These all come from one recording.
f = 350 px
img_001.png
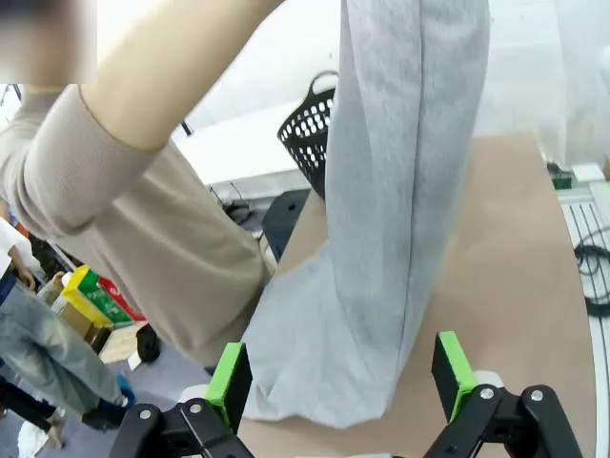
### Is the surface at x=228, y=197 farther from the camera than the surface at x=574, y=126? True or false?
true

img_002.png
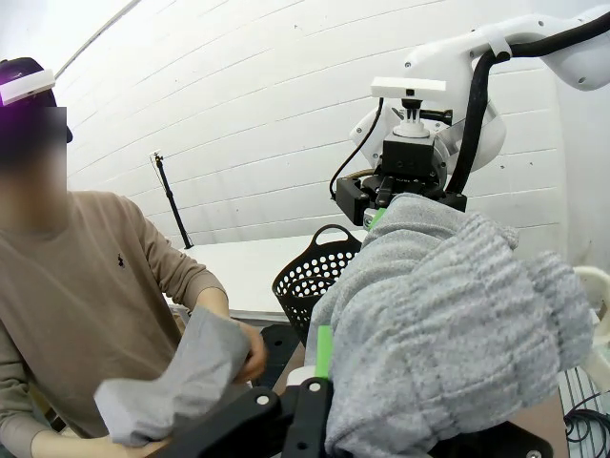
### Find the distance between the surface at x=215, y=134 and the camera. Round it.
approx. 6 ft

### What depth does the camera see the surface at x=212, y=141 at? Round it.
approx. 6 ft

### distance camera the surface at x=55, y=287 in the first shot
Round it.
approx. 8 ft

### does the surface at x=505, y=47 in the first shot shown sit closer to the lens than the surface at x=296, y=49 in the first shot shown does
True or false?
true

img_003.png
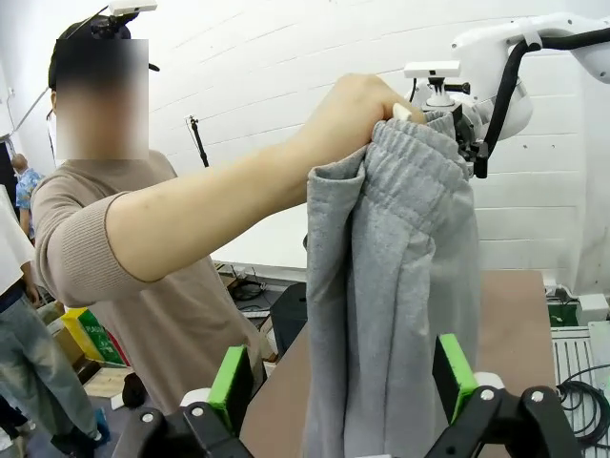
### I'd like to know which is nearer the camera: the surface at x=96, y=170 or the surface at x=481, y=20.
the surface at x=96, y=170

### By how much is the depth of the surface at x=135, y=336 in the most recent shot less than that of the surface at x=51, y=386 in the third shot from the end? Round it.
3 ft

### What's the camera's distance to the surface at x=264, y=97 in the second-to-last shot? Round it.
approx. 6 ft

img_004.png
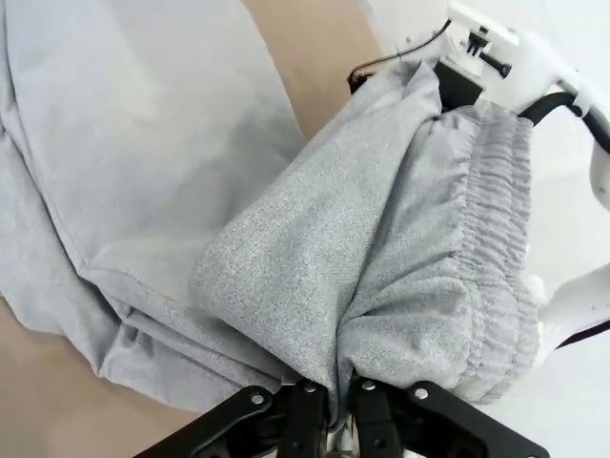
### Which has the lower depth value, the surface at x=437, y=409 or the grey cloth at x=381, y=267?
the surface at x=437, y=409

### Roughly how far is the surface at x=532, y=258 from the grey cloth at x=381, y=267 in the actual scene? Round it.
approx. 6 ft

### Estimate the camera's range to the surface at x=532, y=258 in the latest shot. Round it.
approx. 5 ft

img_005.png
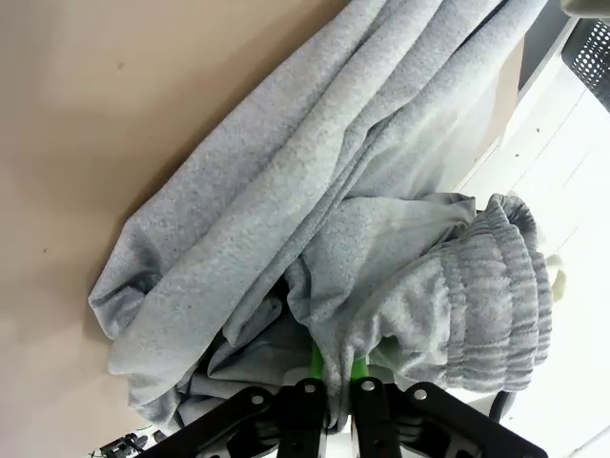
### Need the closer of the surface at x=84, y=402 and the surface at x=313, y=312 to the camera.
the surface at x=313, y=312

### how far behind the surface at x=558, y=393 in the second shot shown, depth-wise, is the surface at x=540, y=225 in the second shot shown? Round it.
approx. 3 ft

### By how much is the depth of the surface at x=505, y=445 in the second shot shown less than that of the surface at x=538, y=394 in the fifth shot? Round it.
4 ft

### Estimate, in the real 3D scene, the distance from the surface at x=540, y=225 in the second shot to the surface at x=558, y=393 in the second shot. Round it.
approx. 4 ft

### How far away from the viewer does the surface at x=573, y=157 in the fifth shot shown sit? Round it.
approx. 4 ft

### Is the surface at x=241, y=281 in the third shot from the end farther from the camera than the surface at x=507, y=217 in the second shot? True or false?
true

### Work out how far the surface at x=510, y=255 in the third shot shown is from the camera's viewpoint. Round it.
approx. 5 ft

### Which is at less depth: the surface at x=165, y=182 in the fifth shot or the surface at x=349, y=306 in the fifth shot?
the surface at x=165, y=182 in the fifth shot

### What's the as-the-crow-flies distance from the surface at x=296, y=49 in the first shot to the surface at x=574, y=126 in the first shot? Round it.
approx. 5 ft

